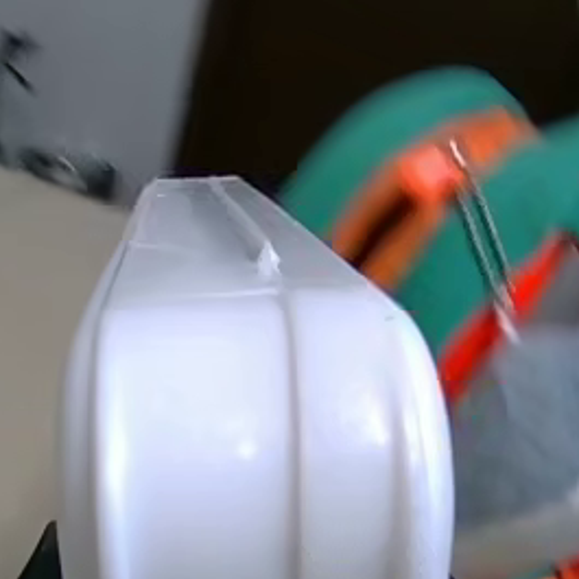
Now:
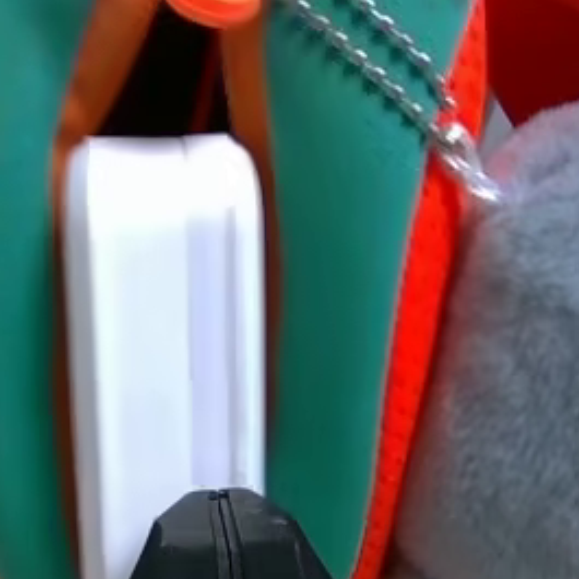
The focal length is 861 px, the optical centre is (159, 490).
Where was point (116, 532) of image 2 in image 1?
[361, 552]
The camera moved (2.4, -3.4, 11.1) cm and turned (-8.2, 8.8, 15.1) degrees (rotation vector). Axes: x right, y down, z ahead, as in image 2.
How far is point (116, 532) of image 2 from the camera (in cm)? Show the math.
In image 1: (361, 552)
Lens distortion: small
Without the rotation = (361, 552) rotated by (8.2, -8.8, -15.1) degrees = (220, 393)
Disparity in y = 393 - 532 = -139 px
Pixels from centre = 393 - 490 = -97 px
Depth = (focal length * move down - pixels from centre * move ahead) / disparity = (861 * (-3.4) - (-97) * 11.1) / (-139) = (-2927.4 - (-1076.7)) / (-139) = -1850.7 / (-139) = 13.3 cm
